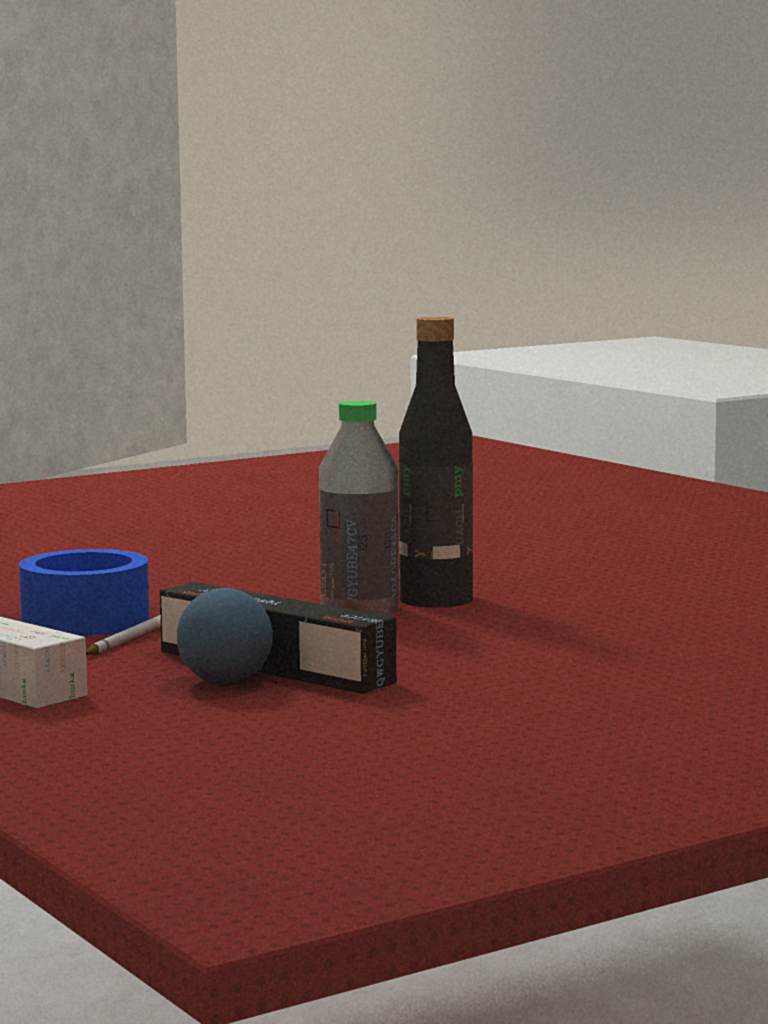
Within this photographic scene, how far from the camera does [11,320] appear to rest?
19.801ft

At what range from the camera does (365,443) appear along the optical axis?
163.6cm

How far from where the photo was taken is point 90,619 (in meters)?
1.598

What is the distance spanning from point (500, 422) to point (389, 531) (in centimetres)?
157.9

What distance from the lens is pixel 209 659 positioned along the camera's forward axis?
1.424m

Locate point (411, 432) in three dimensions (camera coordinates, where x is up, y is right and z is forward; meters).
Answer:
(0.064, 0.022, 1.669)

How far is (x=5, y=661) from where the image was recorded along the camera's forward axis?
4.631 ft

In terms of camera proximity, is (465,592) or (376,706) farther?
(465,592)

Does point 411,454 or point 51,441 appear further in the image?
point 51,441

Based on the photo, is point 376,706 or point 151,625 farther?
point 151,625

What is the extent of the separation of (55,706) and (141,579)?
23.9cm

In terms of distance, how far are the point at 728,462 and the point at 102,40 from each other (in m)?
3.990

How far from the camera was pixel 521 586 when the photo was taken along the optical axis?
1762 millimetres

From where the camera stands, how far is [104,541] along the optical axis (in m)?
1.975

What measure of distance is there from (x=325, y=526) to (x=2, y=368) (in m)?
4.511

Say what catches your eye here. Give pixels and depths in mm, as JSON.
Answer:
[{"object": "box", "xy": [307, 639], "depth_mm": 1450}, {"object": "ball", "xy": [224, 636], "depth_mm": 1419}]

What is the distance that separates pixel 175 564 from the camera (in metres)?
1.865

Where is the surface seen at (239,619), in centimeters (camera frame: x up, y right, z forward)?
(-7.3, -9.9, 142.4)
